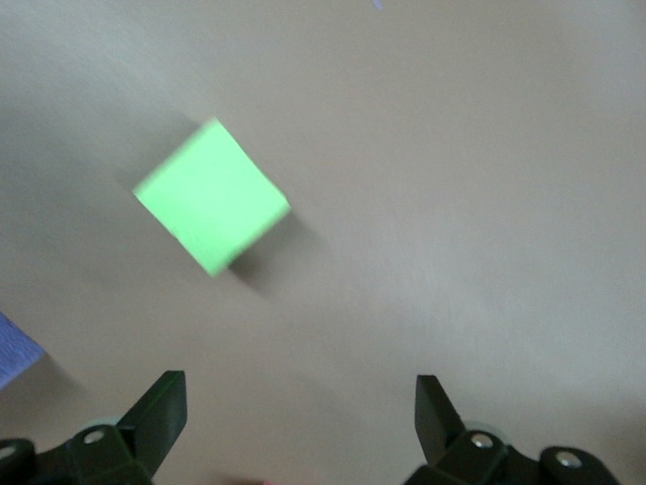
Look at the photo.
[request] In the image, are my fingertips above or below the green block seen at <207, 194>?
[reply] below
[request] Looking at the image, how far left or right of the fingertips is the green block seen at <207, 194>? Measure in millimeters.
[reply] left: 54 mm
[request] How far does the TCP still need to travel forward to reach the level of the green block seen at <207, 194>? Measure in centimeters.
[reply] 5.3 cm
